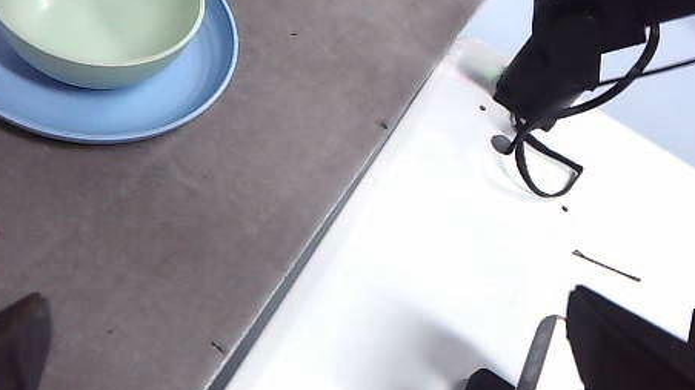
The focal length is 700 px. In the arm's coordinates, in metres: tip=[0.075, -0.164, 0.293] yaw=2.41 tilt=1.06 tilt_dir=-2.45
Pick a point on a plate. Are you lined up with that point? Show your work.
Plate: at (171, 86)
Where the gripper would land if lowered straight down: below the picture
Offset right in the picture ≈ -0.033 m
Offset up in the picture ≈ 0.286 m
Picture right, in the arm's axes = (cos(yaw), sin(yaw)) = (cos(2.41), sin(2.41)) = (-0.744, 0.668)
Picture up, in the arm's axes = (-sin(yaw), cos(yaw)) = (-0.668, -0.744)
Move = offset right × picture right + offset up × picture up = -0.033 × (-0.744, 0.668) + 0.286 × (-0.668, -0.744) = (-0.166, -0.235) m
New position = tip + move = (0.075, -0.164) + (-0.166, -0.235) = (-0.091, -0.399) m
Length of the move = √((-0.166)² + (-0.235)²) = 0.288 m
Lined up (within 0.02 m)? 0.288 ≥ 0.02, so no
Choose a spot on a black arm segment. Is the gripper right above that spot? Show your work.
Black arm segment: at (609, 5)
Where the gripper would land if lowered straight down: below the picture
Offset right in the picture ≈ 0.243 m
Offset up in the picture ≈ 0.313 m
Picture right, in the arm's axes = (cos(yaw), sin(yaw)) = (cos(2.41), sin(2.41)) = (-0.744, 0.668)
Picture up, in the arm's axes = (-sin(yaw), cos(yaw)) = (-0.668, -0.744)
Move = offset right × picture right + offset up × picture up = 0.243 × (-0.744, 0.668) + 0.313 × (-0.668, -0.744) = (-0.390, -0.071) m
New position = tip + move = (0.075, -0.164) + (-0.390, -0.071) = (-0.315, -0.235) m
Length of the move = √((-0.390)² + (-0.071)²) = 0.396 m
Lined up (within 0.02 m)? 0.396 ≥ 0.02, so no
